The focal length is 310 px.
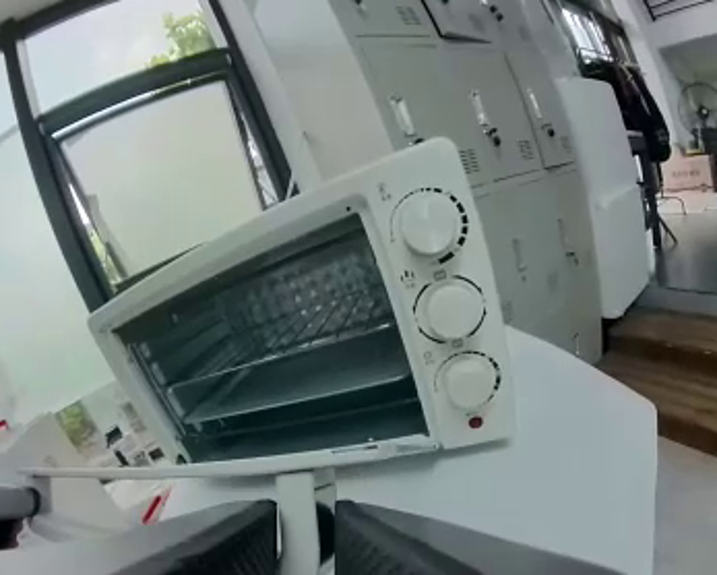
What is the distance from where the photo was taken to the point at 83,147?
1.04 m

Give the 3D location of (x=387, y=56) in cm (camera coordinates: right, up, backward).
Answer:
(9.0, 59.4, -74.9)

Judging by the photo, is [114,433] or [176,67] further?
[176,67]

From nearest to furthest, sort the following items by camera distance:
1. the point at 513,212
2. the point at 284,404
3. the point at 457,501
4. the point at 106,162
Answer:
the point at 457,501 < the point at 284,404 < the point at 513,212 < the point at 106,162

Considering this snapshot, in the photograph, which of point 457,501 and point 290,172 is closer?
point 457,501

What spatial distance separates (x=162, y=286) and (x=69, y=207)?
1.19 meters

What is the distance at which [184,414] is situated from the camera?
1.176ft

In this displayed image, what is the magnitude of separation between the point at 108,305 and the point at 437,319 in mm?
343

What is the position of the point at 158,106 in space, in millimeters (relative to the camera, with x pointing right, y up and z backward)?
(-857, 860, -1182)

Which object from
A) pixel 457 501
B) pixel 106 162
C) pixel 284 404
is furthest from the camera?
pixel 106 162

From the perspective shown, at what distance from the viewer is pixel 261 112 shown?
1271 mm

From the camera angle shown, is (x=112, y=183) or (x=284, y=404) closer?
(x=284, y=404)

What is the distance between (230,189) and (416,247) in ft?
4.53

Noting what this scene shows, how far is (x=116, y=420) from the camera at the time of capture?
3.419ft

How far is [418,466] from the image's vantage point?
288 millimetres

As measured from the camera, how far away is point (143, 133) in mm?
1167

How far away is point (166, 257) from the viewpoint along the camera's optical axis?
1231mm

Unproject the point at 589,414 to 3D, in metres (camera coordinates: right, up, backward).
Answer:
(0.248, -0.121, -0.281)

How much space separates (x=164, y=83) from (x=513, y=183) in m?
1.42

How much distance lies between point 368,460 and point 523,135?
3.614 ft

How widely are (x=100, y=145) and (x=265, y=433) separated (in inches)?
58.67

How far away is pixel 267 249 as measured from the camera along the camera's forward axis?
0.26m

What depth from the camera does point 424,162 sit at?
0.22m
